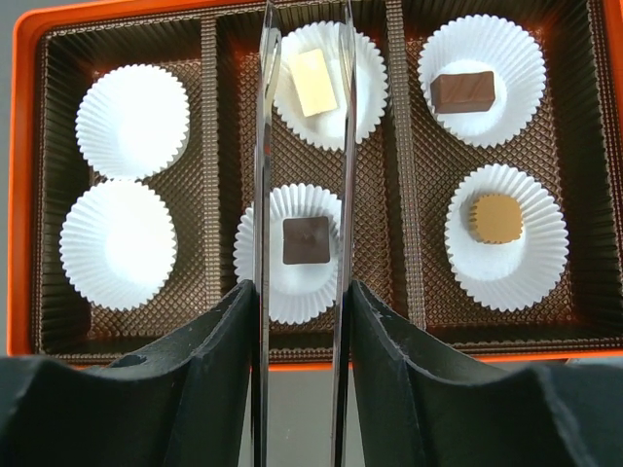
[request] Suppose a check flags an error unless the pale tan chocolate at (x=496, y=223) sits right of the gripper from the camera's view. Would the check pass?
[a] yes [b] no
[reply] a
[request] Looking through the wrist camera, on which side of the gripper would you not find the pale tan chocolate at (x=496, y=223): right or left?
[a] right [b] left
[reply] b
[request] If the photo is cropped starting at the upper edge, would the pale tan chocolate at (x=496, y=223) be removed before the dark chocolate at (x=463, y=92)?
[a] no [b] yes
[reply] a
